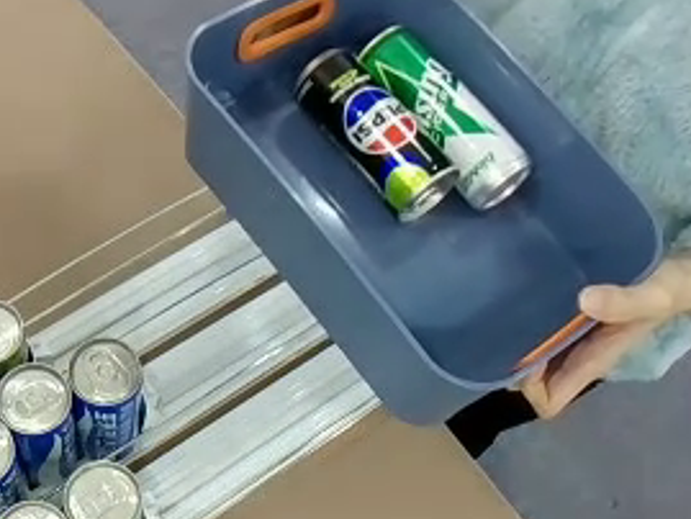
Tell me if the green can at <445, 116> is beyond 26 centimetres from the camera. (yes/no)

Yes.

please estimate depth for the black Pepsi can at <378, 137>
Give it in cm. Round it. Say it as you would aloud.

Sixty-two centimetres.

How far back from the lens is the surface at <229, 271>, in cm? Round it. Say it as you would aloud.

Eighty-two centimetres.

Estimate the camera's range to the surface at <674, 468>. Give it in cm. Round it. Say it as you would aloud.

One hundred eighty-nine centimetres.

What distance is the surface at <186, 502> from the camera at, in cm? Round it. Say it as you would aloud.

Seventy-one centimetres.

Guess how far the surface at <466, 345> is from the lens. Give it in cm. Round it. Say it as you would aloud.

Sixty-two centimetres.

